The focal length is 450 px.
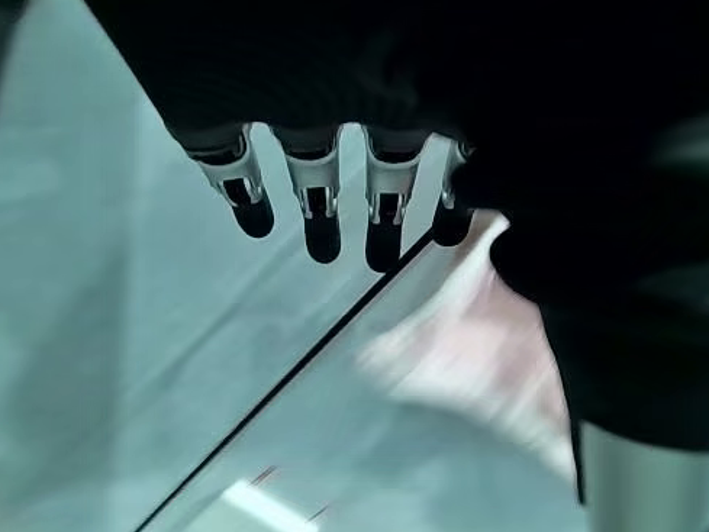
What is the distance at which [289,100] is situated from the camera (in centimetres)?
8.3

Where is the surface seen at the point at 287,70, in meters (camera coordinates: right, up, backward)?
(-0.010, 0.031, -0.075)

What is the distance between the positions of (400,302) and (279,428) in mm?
180

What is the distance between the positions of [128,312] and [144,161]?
13.3 cm

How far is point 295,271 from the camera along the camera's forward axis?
1.054 feet

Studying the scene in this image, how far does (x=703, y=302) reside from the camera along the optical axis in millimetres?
63

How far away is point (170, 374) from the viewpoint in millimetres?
396

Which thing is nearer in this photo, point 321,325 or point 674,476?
point 674,476

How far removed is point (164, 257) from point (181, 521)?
13.59 inches

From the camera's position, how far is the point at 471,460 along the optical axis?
363 mm

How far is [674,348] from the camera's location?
0.068 meters

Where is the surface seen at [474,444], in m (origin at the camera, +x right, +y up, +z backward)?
(0.097, -0.144, -0.354)

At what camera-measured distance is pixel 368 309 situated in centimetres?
32.1

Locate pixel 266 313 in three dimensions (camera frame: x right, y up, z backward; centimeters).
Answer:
(-6.7, -3.7, -34.4)

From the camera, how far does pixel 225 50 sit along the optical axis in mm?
73

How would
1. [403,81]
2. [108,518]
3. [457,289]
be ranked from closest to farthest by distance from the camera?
[403,81], [457,289], [108,518]

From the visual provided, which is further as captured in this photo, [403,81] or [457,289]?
[457,289]

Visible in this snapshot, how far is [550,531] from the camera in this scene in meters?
0.379

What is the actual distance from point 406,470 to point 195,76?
37.9cm

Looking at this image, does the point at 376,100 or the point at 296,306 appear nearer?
the point at 376,100

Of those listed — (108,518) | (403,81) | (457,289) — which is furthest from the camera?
(108,518)

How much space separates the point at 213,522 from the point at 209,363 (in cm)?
23.6

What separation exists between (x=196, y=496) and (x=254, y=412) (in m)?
0.165
